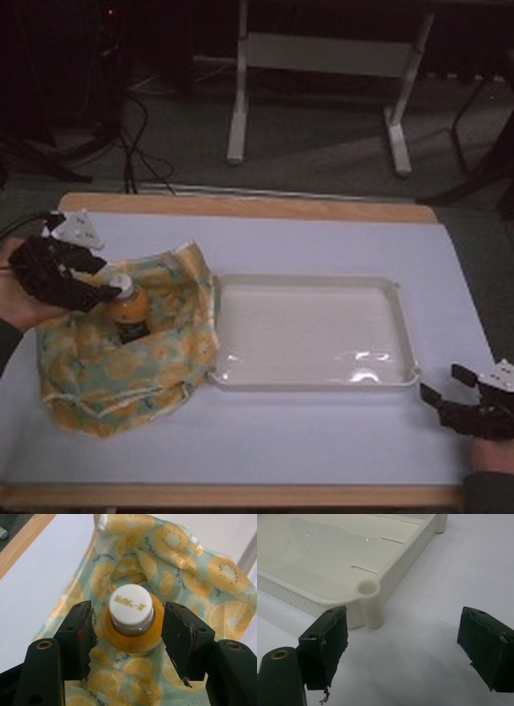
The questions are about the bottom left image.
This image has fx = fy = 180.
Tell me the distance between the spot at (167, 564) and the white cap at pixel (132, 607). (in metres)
0.132 meters

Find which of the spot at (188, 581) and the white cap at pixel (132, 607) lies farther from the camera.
the spot at (188, 581)

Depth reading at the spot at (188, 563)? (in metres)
0.213 meters

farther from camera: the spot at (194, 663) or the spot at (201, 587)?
the spot at (201, 587)

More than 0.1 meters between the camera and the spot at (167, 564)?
yes

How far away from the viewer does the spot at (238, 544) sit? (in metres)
0.310 meters

